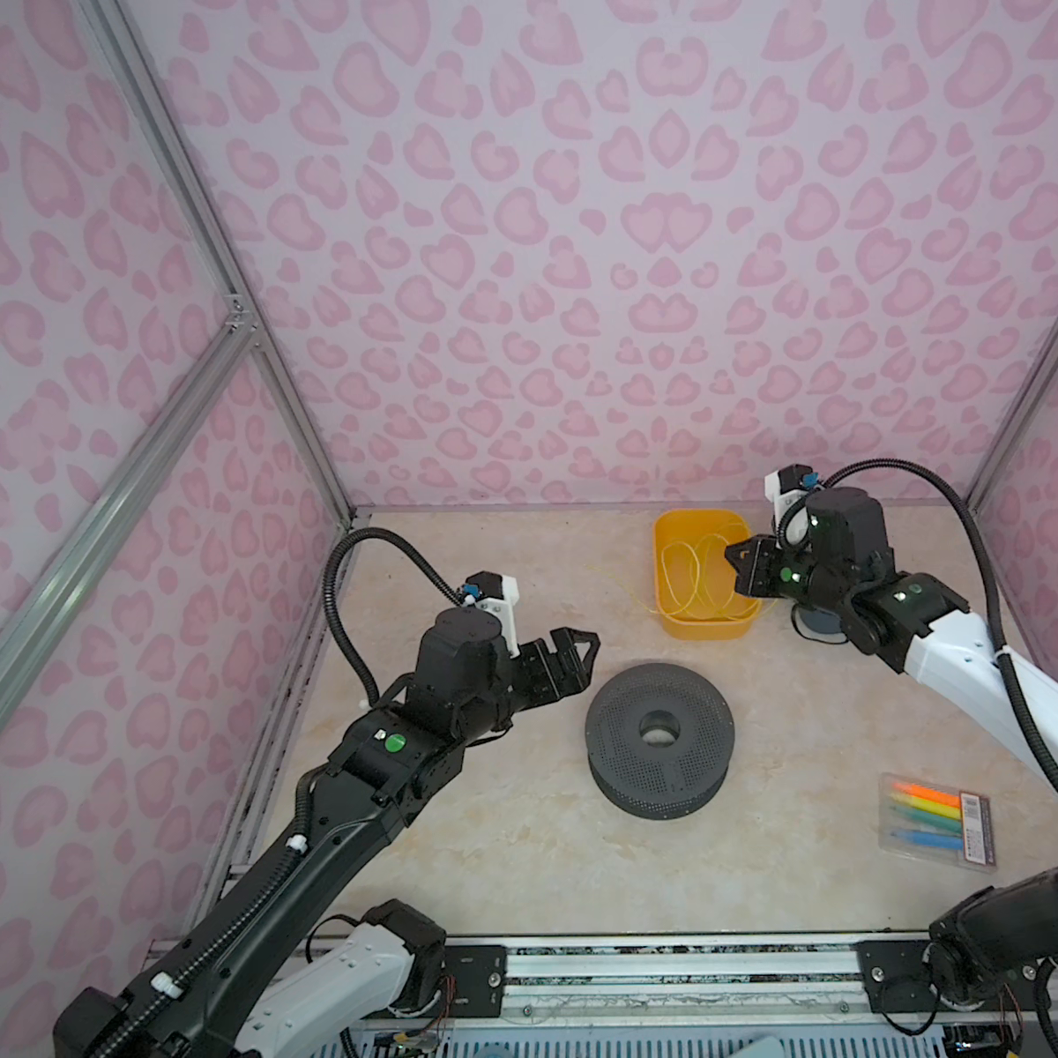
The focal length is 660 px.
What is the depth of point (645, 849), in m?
0.846
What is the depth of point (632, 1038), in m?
0.715
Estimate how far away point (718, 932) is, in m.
0.786
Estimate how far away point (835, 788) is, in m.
0.893
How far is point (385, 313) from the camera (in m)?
0.977
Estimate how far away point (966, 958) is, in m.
0.647
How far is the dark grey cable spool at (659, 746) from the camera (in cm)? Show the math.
Real size ≈ 19.0 cm
Edges: (659, 674), (659, 819)
Size in pixels = 819 − 674 = 145 px
Distance = focal length × real size ÷ size in pixels = 660 × 19.0 ÷ 145 = 86.5 cm
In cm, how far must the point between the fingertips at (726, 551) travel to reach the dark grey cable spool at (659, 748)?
27.4
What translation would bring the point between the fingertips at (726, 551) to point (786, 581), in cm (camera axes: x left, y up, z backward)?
-4.5, -3.3, 11.8
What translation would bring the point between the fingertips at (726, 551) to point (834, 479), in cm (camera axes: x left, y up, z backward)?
-9.7, 7.5, 10.9
